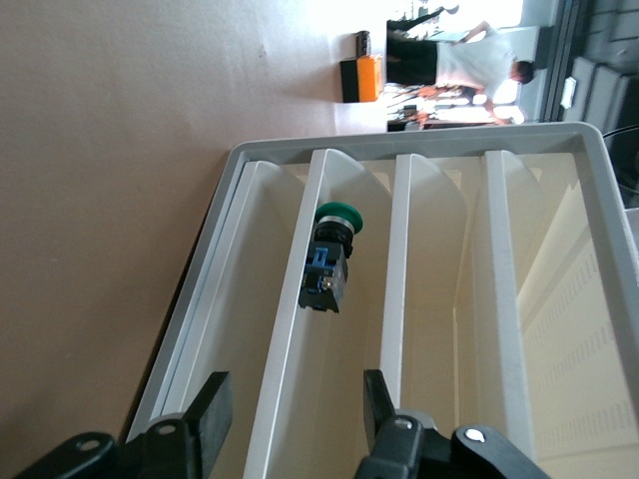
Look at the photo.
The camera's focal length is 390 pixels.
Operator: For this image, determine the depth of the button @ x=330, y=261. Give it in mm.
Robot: 268 mm
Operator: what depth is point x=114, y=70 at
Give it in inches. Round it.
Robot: 8 in
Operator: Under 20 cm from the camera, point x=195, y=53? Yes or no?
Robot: no
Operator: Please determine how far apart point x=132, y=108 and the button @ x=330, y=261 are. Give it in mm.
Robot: 156 mm
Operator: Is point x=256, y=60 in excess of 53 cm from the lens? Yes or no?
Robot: no
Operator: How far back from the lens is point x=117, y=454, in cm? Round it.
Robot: 11 cm
